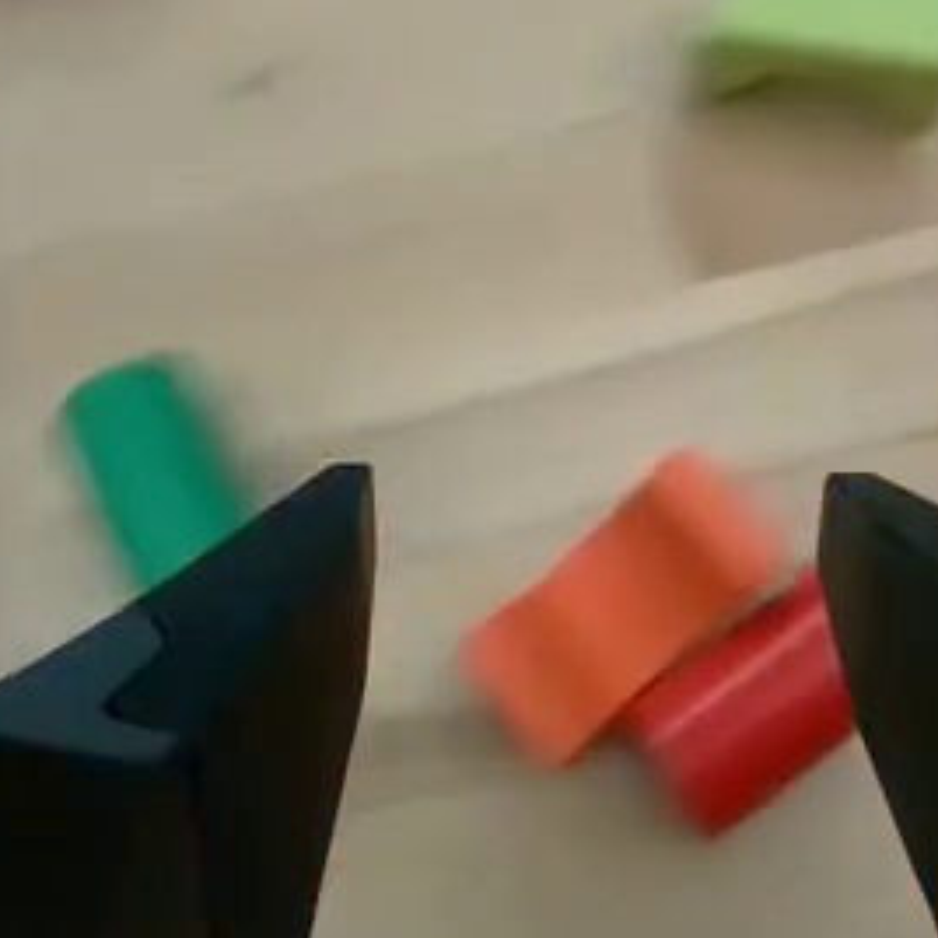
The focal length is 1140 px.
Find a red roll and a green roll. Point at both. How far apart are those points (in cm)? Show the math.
Red roll: pixel (747, 708), depth ≈ 22.0 cm
Green roll: pixel (155, 463), depth ≈ 24.0 cm
Gap across the image ≈ 12.9 cm
Depth gap = 24.0 − 22.0 = 2.0 cm
Distance = √(gap across the image² + depth gap²) = √(12.9² + 2.0²) = 13.1 cm
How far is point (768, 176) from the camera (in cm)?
28.2
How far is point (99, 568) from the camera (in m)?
0.256
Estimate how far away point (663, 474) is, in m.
0.236
